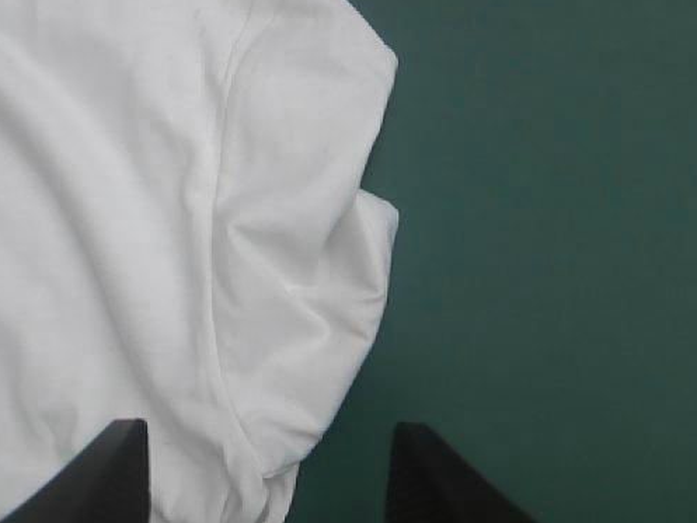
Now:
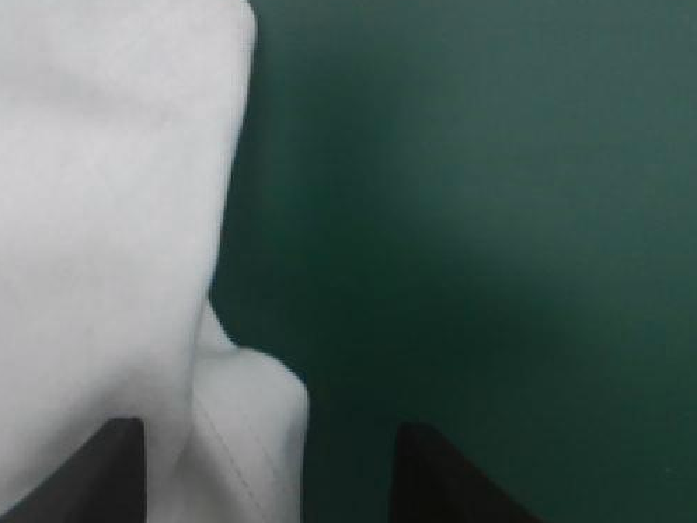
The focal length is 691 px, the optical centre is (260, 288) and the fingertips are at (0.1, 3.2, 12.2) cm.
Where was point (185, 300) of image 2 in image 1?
[362, 149]
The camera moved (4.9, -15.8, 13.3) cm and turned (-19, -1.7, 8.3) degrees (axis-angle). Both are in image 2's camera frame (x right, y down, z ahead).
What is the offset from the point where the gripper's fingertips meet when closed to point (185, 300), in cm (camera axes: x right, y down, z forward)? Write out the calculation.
In image 1: (362, 149)
Lens distortion: small
With the camera's turn undone = (362, 149) rotated by (19, 1.7, -8.3) degrees = (356, -136)
Shift in y = -136 - 300 = -436 px
Pixels from centre = -136 - 288 = -424 px
Depth = (focal length * move down - pixels from centre * move ahead) / shift = (691 * (-15.8) - (-424) * 13.3) / (-436) = (-10917.8 - (-5639.2)) / (-436) = -5278.6 / (-436) = 12.1 cm
Right of the camera = (x - centre x) * depth / focal length = (185 - 260) * 12.1 / 691 = -1.3 cm
Down from the camera = (y - centre y) * depth / focal length = (300 - 288) * 12.1 / 691 = 0.2 cm
Offset = (right, down, depth) - fingertips = (-1.3, 0.2, 12.1) - (0.1, 3.2, 12.2) = (-1.4, -3.0, -0.1) cm
If I closed now, would that point be between the fingertips? no
